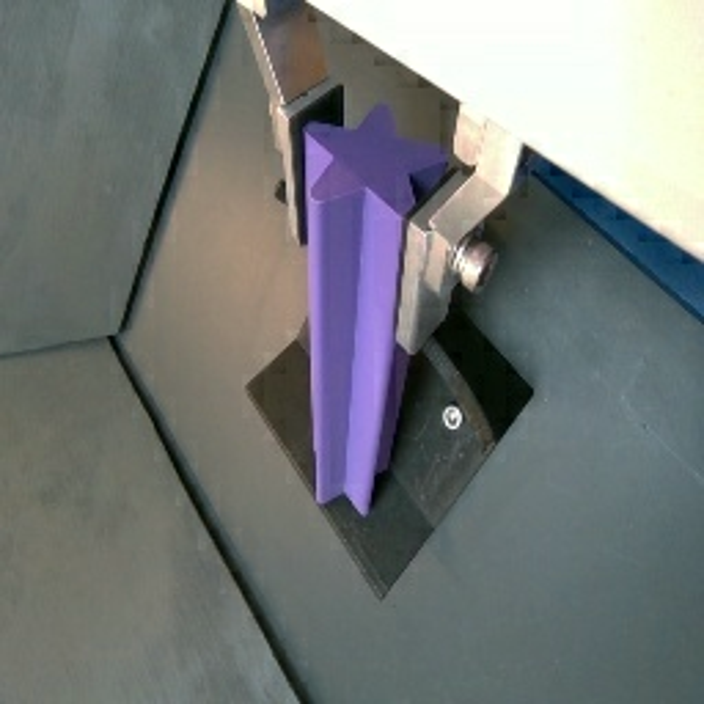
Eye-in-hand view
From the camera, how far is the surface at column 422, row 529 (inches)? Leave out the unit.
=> 9.2
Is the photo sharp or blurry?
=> It is fairly clear but a little soft, as if low resolution.
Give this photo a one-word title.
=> Grasp
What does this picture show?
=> A metal gripper holds a purple star-shaped bar above a dark diamond-shaped recess in a grey surface.
